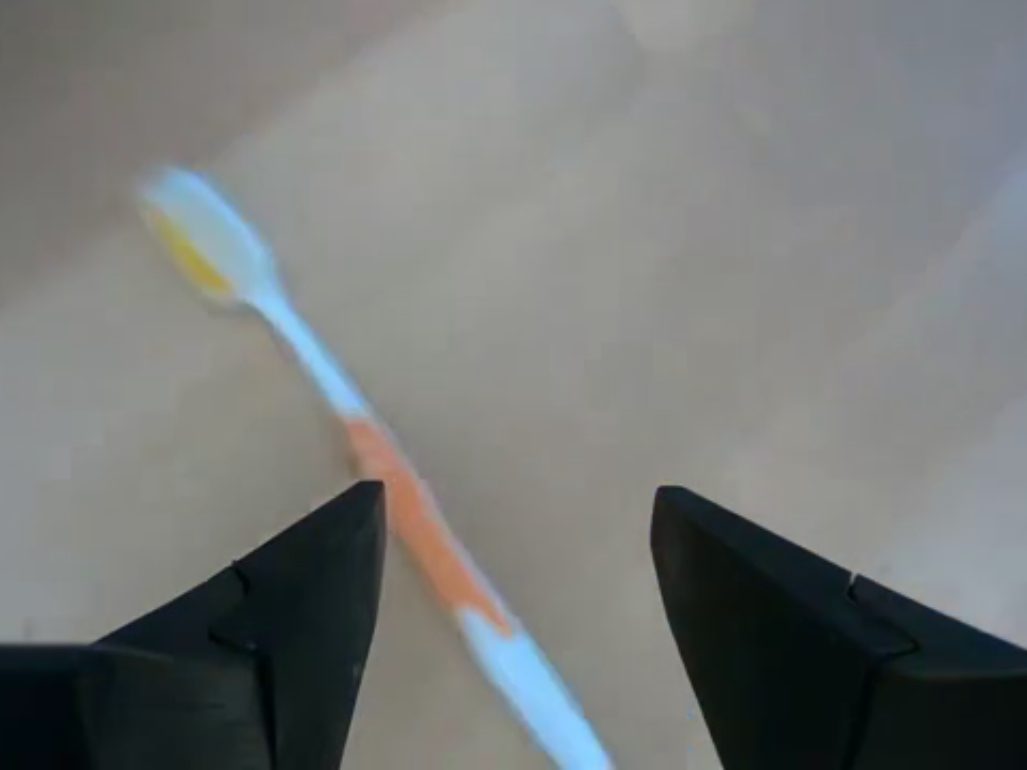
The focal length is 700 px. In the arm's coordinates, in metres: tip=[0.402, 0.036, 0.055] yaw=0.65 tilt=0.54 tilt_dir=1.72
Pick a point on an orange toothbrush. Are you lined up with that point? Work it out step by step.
Orange toothbrush: at (407, 514)
Spot straight below the gripper: (431, 500)
Error right in the image ≈ -0.006 m
Error up in the image ≈ -0.003 m
Image right, in the arm's axes = (cos(yaw), sin(yaw)) = (cos(0.65), sin(0.65)) = (0.796, 0.605)
Image up, in the arm's axes = (-sin(yaw), cos(yaw)) = (-0.605, 0.796)
Move = error right × image right + error up × image up = -0.006 × (0.796, 0.605) + (-0.003) × (-0.605, 0.796) = (-0.003, -0.006) m
New position = tip + move = (0.402, 0.036) + (-0.003, -0.006) = (0.399, 0.030) m
Distance to move = √((-0.003)² + (-0.006)²) = 0.007 m
Lined up (within 0.02 m)? 0.007 < 0.02, so yes
